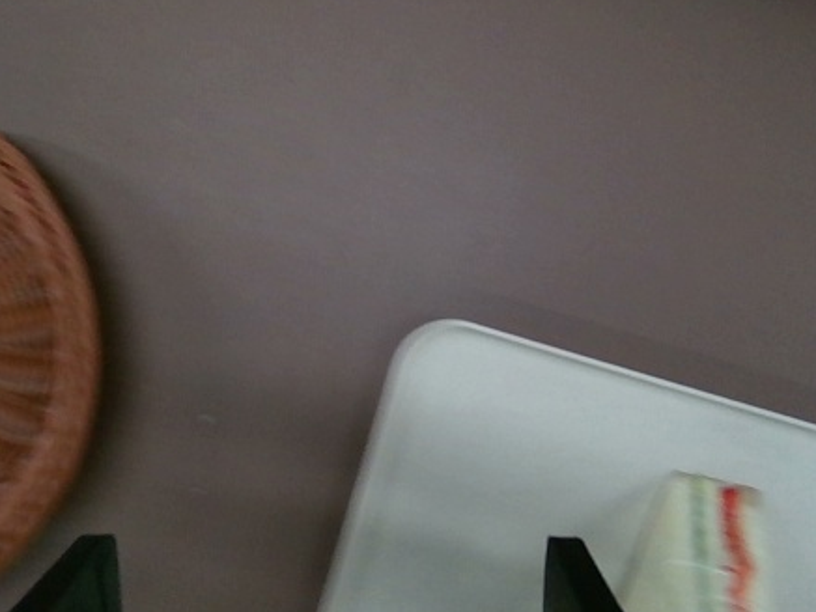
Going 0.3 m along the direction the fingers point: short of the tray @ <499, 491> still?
Nope
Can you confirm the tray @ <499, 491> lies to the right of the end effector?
Yep
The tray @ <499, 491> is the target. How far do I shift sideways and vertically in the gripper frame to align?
Right: 0.075 m; down: 0.089 m
